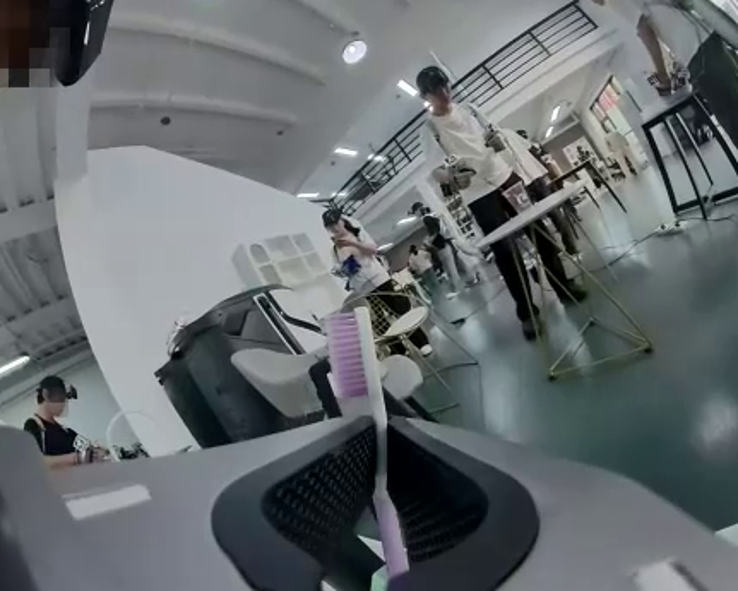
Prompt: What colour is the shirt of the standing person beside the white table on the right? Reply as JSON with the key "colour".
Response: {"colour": "white"}

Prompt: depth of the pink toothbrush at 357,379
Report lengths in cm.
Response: approx. 10.4 centimetres

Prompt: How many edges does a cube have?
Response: Twelve edges

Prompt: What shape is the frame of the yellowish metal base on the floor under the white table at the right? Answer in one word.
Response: Triangular

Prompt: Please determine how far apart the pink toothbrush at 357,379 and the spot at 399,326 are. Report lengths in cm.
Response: approx. 140.8 centimetres

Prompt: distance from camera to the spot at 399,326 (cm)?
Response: approx. 149.3 centimetres

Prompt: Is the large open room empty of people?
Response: No, several people are there.

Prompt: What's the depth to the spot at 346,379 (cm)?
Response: approx. 10.5 centimetres

